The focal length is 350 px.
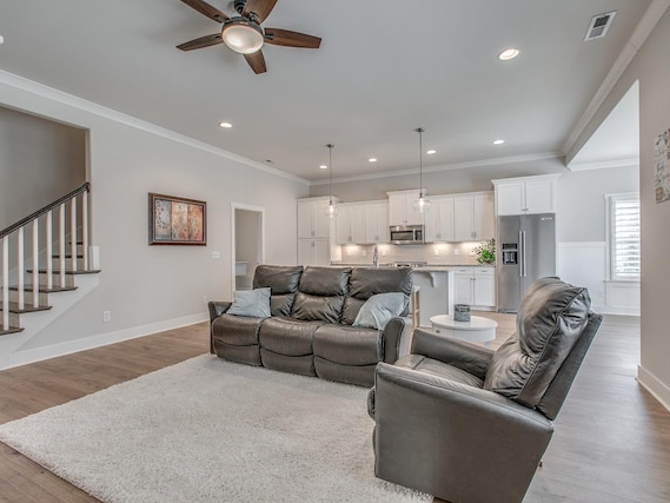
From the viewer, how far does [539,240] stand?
19.5 feet

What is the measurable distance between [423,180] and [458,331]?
15.1ft

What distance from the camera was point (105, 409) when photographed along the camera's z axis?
239 cm

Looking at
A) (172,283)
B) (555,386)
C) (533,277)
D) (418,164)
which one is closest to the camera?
(555,386)

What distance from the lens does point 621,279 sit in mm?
5879

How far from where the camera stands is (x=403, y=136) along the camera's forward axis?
522cm

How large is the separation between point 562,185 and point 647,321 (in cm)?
412

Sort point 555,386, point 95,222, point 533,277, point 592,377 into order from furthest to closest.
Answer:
point 533,277 → point 95,222 → point 592,377 → point 555,386

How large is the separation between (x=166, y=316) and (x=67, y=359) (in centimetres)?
141

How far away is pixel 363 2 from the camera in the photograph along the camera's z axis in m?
2.40

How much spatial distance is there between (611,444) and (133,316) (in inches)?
191

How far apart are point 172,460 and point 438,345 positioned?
5.40 feet

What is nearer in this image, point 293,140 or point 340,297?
point 340,297

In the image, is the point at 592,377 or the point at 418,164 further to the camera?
the point at 418,164

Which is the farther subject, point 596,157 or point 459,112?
point 596,157

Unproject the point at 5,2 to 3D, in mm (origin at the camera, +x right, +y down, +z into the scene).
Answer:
(-2270, -1710, 2337)

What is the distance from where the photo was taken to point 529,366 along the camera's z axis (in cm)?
141

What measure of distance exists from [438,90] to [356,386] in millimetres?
3126

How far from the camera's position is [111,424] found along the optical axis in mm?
2184

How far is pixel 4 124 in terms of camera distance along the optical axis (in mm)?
4195

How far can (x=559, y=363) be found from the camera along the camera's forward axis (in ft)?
4.47

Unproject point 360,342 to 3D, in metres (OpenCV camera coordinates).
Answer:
(0.20, 0.72, 2.74)

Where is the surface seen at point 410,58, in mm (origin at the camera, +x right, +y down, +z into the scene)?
(671, -1725, 3103)
